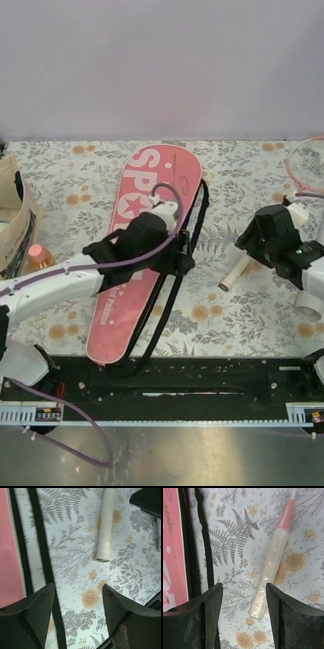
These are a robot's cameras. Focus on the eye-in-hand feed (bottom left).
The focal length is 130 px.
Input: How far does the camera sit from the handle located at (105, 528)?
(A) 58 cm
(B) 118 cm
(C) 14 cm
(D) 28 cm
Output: D
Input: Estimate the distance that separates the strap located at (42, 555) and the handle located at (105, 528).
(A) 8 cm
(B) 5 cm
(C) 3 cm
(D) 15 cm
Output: D
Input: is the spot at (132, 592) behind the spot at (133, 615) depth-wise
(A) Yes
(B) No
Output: A
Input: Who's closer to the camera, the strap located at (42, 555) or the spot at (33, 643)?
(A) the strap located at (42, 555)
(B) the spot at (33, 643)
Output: B
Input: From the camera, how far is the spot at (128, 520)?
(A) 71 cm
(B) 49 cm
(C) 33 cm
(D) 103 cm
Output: C
